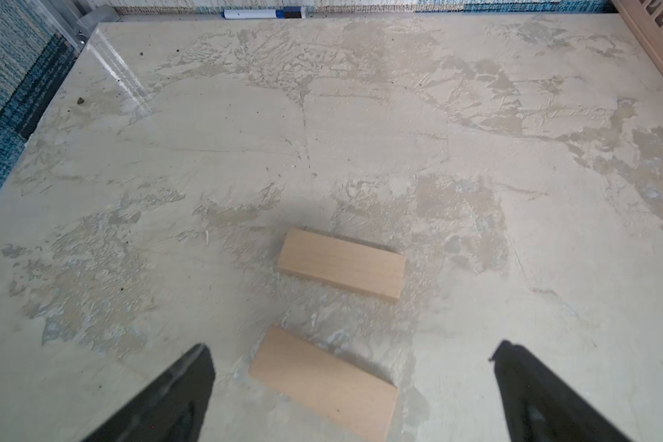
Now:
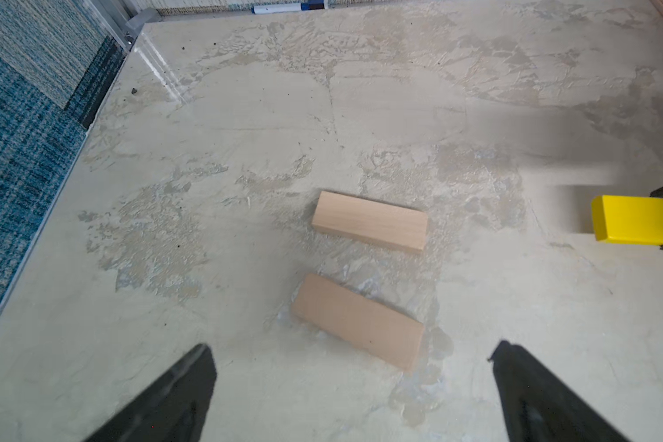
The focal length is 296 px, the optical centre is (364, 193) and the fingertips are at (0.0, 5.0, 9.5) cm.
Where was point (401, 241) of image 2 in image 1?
[376, 287]
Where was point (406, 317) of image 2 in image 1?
[378, 377]
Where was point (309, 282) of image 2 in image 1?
[272, 334]
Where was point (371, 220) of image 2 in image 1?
[343, 262]
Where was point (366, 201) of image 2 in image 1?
[339, 238]
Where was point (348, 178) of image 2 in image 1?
[320, 211]
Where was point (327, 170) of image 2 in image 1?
[297, 201]
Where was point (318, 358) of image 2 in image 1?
[279, 426]
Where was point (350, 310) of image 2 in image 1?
[317, 369]
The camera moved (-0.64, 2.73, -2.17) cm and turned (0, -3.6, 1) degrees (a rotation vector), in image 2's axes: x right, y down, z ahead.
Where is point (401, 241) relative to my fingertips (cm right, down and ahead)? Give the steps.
Same point in image 1: (376, 287)
Lens distortion: small
Without the rotation = (376, 287) rotated by (0, 3.6, -1) degrees = (396, 287)
Shift in y = 287 − 241 = 46 px
Pixels from centre = 287 − 193 = 94 px
Depth = (focal length × move down − pixels from centre × move ahead) / shift = (296 × 2.73 − 94 × (-2.17)) / 46 = (808.08 − (-203.98)) / 46 = 1012.06 / 46 = 22.0 cm
Right of the camera ≈ 2.7 cm
Down from the camera ≈ 3.3 cm
Offset = (right, down, depth) − fingertips = (2.7, 3.3, 22.0) − (0.0, 5.0, 9.5) = (2.7, -1.7, 12.5) cm
Is that point where the fingertips would close? no
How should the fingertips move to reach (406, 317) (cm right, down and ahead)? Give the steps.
Same point in image 1: (378, 377)
Lens distortion: small
Without the rotation = (378, 377) rotated by (0, 3.6, -1) degrees = (400, 378)
Shift in y = 378 − 317 = 61 px
Pixels from centre = 378 − 193 = 185 px
Depth = (focal length × move down − pixels from centre × move ahead) / shift = (296 × 2.73 − 185 × (-2.17)) / 61 = (808.08 − (-401.45)) / 61 = 1209.53 / 61 = 19.8 cm
Right of the camera ≈ 2.8 cm
Down from the camera ≈ 7.8 cm
Offset = (right, down, depth) − fingertips = (2.8, 7.8, 19.8) − (0.0, 5.0, 9.5) = (2.8, 2.8, 10.3) cm
Is that point where the fingertips would close? no
